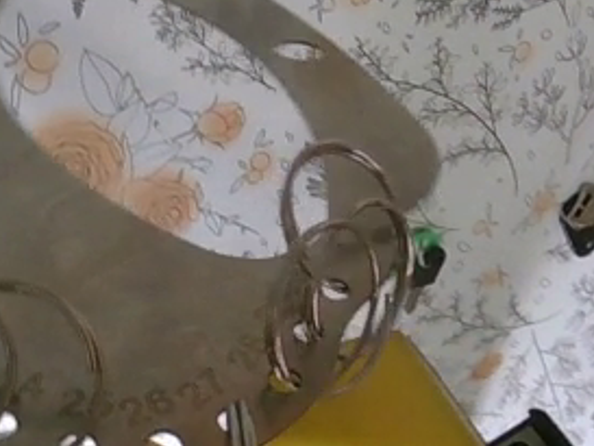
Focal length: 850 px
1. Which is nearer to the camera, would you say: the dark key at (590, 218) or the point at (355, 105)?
point at (355, 105)
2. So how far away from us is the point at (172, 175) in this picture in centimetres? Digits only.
31.1
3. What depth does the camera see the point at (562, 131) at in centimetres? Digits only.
41.5
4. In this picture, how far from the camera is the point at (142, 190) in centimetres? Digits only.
30.7
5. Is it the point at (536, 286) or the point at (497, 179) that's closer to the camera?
point at (497, 179)
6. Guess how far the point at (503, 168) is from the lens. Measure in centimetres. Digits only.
40.7
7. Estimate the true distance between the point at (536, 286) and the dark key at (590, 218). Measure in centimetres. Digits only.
4.6
